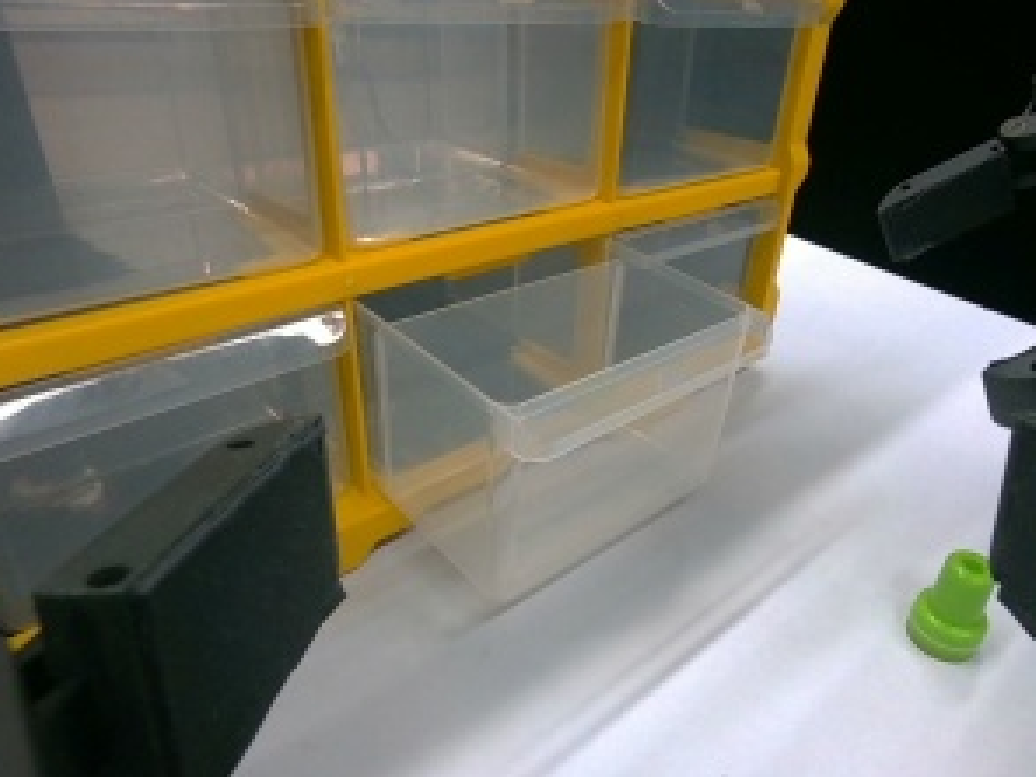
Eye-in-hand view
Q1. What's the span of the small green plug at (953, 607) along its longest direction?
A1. Somewhere around 0.041 m.

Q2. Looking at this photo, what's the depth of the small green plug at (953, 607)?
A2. 0.272 m, roughly.

